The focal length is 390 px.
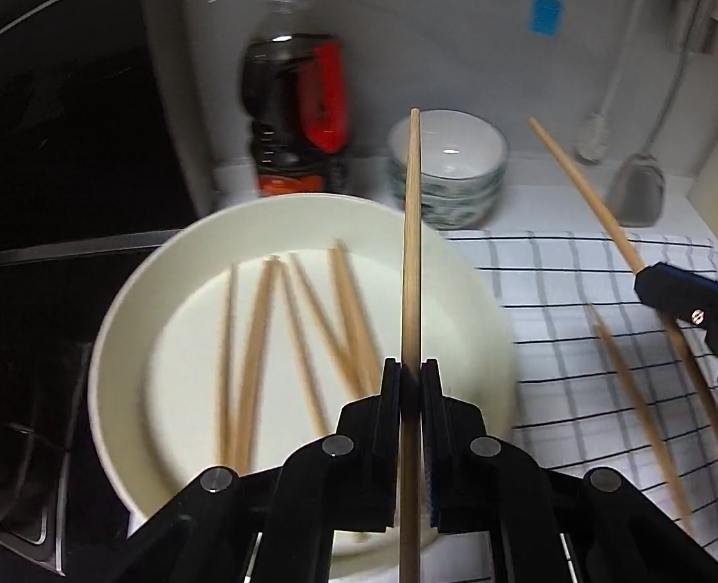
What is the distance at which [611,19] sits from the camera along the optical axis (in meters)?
0.27

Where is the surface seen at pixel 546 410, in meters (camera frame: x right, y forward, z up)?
(0.148, 0.278, -0.098)

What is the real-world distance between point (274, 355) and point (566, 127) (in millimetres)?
413

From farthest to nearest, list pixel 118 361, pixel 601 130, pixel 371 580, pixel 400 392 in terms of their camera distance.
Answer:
pixel 601 130 → pixel 118 361 → pixel 371 580 → pixel 400 392

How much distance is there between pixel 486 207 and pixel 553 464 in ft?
0.80

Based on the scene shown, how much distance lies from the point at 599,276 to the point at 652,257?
0.09 metres

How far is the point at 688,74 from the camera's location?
302mm

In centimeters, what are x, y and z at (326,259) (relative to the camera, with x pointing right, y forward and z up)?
(-2.9, 34.3, 2.8)

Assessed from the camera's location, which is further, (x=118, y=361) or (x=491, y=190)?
(x=491, y=190)

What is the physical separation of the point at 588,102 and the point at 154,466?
22.01 inches

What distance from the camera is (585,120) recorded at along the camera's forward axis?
383 mm

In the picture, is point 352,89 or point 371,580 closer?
point 371,580

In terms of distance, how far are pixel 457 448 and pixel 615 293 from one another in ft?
1.19

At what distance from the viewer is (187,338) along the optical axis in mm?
298

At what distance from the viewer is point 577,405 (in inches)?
10.90

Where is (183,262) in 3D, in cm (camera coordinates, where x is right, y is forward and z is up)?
(-14.8, 30.2, 2.3)

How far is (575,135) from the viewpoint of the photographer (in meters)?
0.40

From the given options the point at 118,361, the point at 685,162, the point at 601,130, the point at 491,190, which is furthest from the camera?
the point at 685,162

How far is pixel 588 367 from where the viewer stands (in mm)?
296

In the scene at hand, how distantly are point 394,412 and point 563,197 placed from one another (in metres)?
0.46

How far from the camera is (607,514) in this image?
5.1 cm

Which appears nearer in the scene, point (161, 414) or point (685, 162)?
point (161, 414)

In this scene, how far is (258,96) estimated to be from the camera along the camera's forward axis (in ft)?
0.89
